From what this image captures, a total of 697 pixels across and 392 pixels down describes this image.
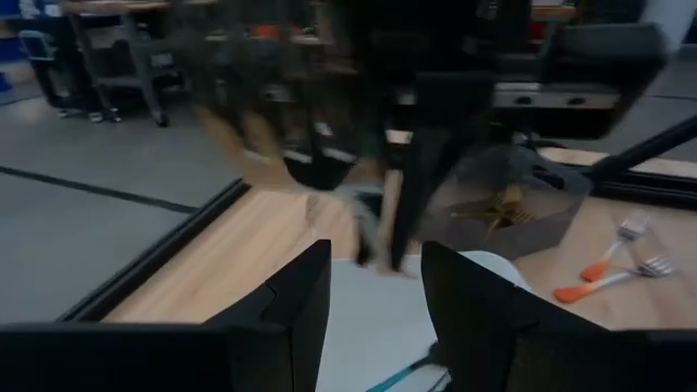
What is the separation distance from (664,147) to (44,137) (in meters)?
4.088

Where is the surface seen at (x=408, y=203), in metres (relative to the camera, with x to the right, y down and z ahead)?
(0.022, 0.001, 0.132)

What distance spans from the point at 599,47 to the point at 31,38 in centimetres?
436.6

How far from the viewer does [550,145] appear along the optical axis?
2.258 ft

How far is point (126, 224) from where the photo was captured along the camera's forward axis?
194.4 cm

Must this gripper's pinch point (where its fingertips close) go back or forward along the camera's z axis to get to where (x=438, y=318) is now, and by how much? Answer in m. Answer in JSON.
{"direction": "back", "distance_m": 0.017}

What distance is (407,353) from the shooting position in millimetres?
307

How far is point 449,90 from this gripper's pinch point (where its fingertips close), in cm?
6.8

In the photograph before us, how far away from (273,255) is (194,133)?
3066 millimetres

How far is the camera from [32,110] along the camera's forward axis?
144.68 inches

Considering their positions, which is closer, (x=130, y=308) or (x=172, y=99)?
(x=130, y=308)

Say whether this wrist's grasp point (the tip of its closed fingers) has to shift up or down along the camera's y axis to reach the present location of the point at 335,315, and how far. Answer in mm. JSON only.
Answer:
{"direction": "down", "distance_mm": 91}

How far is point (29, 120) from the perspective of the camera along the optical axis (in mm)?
3451

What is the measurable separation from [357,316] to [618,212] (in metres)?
0.419

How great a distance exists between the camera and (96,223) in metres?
1.955

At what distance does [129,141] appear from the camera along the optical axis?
299.3 cm

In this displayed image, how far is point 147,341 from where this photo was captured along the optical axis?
34mm

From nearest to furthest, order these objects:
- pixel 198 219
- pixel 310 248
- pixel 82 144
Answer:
pixel 310 248 < pixel 198 219 < pixel 82 144

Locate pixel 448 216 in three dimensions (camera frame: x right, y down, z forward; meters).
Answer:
(0.099, 0.017, 0.360)

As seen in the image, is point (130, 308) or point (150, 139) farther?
point (150, 139)

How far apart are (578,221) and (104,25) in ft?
13.044

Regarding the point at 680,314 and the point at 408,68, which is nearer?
the point at 408,68

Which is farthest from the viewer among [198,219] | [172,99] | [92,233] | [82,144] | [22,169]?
[172,99]

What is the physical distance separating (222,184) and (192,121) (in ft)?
4.571

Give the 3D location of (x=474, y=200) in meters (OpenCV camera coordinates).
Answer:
(0.182, 0.002, 0.518)

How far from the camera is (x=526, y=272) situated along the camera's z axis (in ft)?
1.302

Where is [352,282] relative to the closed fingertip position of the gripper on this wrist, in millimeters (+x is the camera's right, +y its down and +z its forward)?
(-9, 61, 231)
